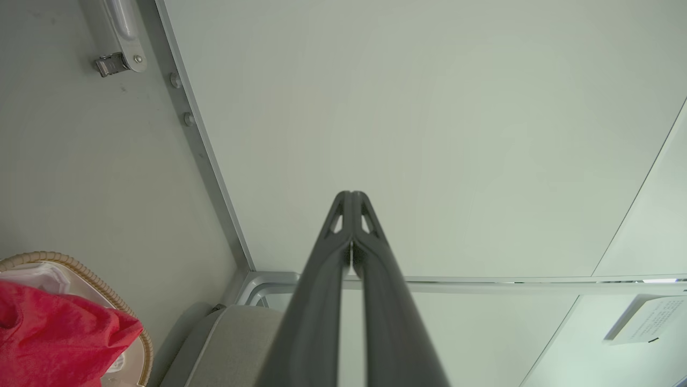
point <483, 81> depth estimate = 21 in.
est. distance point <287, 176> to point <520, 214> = 25 in.
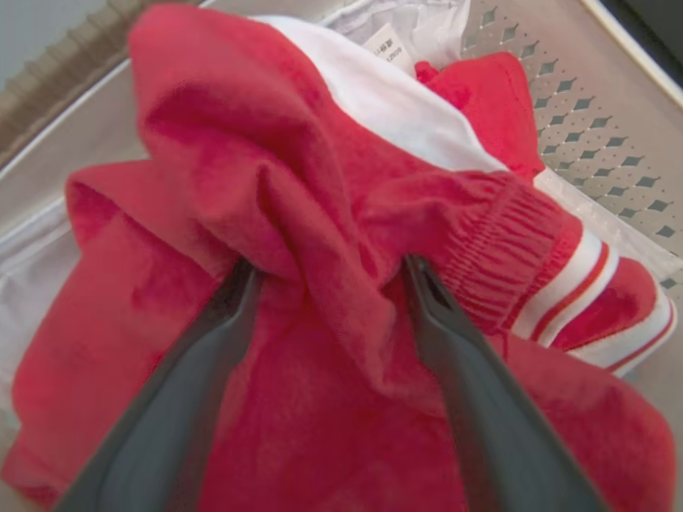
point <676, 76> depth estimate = 6 in.
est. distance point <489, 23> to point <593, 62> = 2 in.
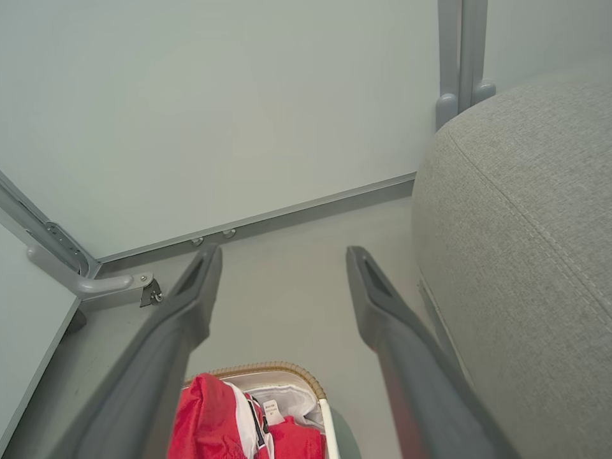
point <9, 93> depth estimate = 21 in.
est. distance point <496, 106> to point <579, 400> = 11 in.
